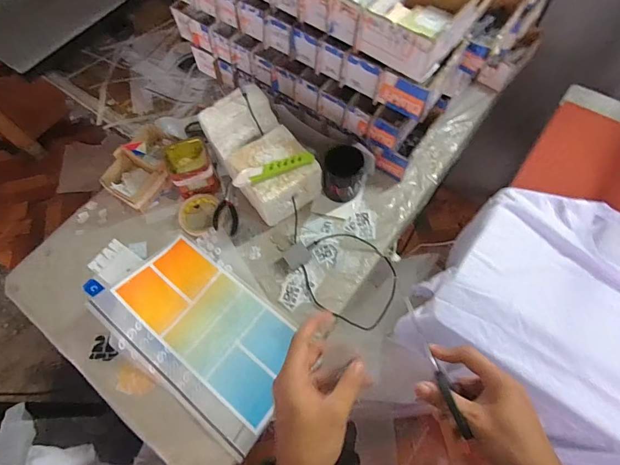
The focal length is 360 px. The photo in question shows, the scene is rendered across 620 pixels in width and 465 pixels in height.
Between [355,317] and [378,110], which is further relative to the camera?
[355,317]

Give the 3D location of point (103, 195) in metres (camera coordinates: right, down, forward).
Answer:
(-0.465, -0.082, 0.807)

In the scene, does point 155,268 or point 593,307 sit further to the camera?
point 155,268

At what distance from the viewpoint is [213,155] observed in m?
0.836

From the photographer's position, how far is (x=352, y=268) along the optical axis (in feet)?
2.396

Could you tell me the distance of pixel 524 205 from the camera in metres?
0.623

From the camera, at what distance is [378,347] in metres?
0.840

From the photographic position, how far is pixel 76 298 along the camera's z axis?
71.4 cm

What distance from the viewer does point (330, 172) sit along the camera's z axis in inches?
28.50

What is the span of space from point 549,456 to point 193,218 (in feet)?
2.270

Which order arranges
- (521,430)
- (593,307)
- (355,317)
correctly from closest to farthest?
(521,430), (593,307), (355,317)

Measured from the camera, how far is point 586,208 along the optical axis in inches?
24.14

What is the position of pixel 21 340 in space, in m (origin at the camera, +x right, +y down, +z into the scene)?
(-1.243, 0.464, 1.535)

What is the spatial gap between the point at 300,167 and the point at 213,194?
0.228 metres

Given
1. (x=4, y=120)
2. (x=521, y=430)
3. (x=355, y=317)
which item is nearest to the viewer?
(x=521, y=430)

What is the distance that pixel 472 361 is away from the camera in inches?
14.63

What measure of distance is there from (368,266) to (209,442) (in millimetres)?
421

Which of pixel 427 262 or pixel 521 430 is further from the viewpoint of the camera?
pixel 427 262

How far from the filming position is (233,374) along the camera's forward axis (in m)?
0.653

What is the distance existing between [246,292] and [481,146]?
1.086 meters

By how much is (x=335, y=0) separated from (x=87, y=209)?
654mm

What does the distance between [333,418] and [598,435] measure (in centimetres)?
45.0

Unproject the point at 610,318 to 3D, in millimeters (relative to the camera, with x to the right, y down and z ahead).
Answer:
(443, 126, 546)
